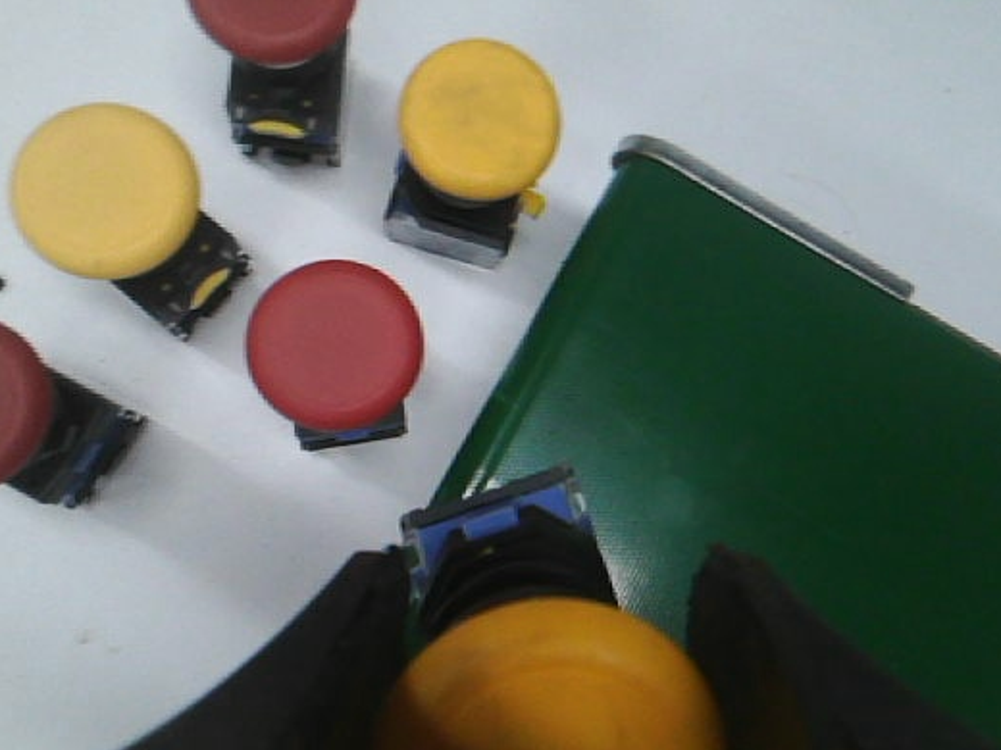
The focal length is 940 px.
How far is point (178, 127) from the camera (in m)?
0.28
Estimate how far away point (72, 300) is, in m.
0.27
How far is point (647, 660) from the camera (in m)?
0.10
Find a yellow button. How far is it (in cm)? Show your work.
Pixel: (102, 179)
Endpoints: (104, 104), (104, 277)
Span in the image = 277 - 104 = 173 px
True span ≈ 3.8 cm
Distance = focal length * true span / span in the image = 940 * 3.8 / 173 = 20.6 cm
